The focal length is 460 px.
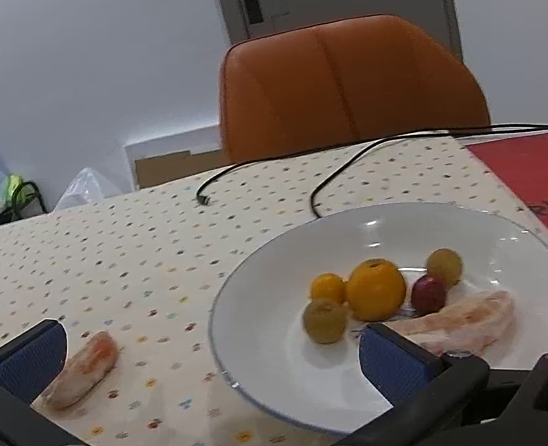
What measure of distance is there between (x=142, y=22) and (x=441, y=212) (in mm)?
1630

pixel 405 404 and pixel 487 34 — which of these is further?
pixel 487 34

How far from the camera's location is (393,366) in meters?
0.110

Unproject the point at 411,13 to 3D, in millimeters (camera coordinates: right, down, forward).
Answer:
(554, -796, 1593)

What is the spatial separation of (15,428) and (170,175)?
1.811 meters

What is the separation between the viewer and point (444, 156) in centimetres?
50.6

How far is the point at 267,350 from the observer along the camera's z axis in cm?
26.2

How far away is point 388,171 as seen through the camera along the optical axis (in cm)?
49.4

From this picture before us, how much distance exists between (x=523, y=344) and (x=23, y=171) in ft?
6.899

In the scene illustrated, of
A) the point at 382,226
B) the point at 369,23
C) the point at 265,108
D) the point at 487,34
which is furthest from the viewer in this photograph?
the point at 487,34

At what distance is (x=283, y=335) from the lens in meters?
0.280

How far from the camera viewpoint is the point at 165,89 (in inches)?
68.15

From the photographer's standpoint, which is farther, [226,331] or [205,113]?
[205,113]

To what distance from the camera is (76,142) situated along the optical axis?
1815 millimetres

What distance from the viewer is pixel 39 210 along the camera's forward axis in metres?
1.894

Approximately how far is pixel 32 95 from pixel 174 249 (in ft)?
5.532

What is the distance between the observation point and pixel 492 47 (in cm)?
137.1

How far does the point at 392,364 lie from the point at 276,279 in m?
0.199

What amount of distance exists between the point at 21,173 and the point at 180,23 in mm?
998

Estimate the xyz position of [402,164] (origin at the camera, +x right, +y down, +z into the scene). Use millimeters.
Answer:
(148, -66, 510)

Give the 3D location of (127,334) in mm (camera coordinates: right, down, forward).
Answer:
(-107, 84, 323)

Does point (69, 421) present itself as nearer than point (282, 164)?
Yes

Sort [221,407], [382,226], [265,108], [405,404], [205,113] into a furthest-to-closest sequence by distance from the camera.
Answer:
[205,113], [265,108], [382,226], [221,407], [405,404]
